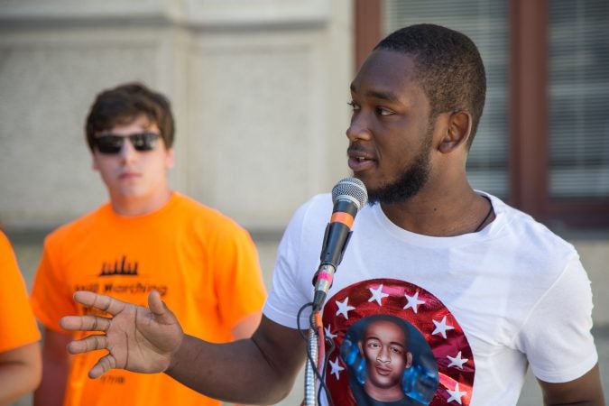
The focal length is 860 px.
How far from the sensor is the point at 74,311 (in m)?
3.81

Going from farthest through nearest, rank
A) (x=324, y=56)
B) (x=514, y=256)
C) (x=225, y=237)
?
(x=324, y=56)
(x=225, y=237)
(x=514, y=256)

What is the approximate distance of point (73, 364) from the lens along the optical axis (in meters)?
3.68

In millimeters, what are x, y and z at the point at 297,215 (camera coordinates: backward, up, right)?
(-2709, -39, -23)

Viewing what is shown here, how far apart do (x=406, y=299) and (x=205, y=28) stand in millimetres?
3625

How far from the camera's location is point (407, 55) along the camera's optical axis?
2.45 metres

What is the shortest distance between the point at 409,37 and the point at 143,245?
1735 millimetres

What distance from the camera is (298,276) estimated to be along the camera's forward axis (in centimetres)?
263

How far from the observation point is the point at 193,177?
224 inches

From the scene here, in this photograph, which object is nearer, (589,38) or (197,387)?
(197,387)

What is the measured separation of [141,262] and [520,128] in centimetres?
321

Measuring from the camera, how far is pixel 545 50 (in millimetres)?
5840

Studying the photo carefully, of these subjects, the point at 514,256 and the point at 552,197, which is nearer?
the point at 514,256

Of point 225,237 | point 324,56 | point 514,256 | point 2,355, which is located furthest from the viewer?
point 324,56

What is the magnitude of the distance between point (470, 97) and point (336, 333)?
81cm

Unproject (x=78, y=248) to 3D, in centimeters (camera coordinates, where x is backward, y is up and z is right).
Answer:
(-380, -20, -101)

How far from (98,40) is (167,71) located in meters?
0.50

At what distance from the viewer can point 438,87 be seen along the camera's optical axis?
2463mm

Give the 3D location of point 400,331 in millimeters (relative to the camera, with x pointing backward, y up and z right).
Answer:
(-2420, -364, 270)

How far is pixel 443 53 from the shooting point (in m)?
2.50

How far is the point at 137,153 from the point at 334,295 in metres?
1.77

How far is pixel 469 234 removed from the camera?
8.09 ft

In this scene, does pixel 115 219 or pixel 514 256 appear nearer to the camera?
pixel 514 256
